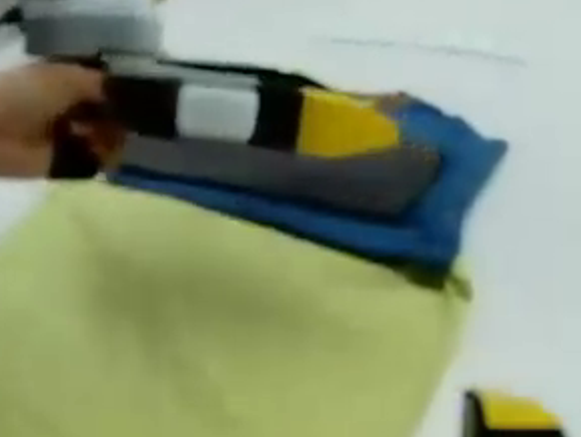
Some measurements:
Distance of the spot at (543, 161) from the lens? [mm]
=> I'd say 267 mm.
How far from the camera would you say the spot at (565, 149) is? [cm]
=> Approximately 27.1 cm.
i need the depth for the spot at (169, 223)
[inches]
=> About 11.6 in from the camera.
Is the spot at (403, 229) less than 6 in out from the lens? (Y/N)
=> N.
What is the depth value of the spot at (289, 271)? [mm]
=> Its depth is about 244 mm.
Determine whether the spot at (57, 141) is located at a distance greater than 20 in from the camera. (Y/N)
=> N.
